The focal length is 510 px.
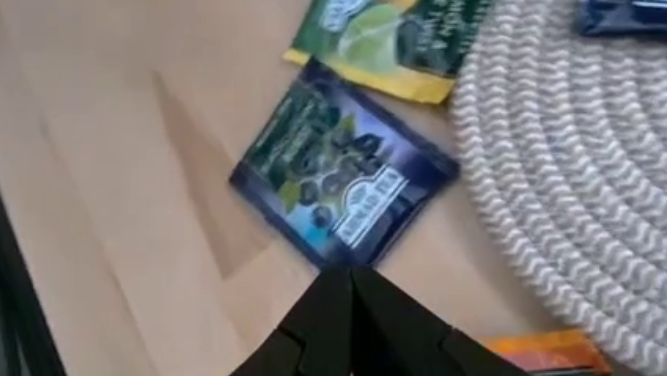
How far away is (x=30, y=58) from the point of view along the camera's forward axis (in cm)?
29.5

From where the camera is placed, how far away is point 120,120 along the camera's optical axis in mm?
258

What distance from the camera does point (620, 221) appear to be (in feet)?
0.526

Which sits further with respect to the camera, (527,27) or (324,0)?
(324,0)

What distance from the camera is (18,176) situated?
28.3cm

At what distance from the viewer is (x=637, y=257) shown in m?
0.157

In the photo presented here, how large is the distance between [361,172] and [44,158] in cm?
19.0

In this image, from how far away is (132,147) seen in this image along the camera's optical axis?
25.2 cm

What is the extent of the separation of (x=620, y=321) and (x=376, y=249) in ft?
0.262

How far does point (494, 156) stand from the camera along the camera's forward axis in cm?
17.7

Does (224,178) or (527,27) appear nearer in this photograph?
(527,27)

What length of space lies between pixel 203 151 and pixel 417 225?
106mm

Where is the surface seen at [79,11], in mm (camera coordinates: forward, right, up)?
(285, -146, 101)

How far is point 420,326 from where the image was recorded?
7.5 centimetres

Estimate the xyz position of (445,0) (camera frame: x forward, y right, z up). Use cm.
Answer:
(19.3, 4.1, 7.0)

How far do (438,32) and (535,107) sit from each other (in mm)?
45

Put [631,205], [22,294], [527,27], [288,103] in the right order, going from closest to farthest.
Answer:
[631,205]
[527,27]
[288,103]
[22,294]

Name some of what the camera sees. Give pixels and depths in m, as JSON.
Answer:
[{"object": "woven mat", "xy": [581, 195], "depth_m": 0.166}, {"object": "blue sachet", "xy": [342, 169], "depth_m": 0.200}]
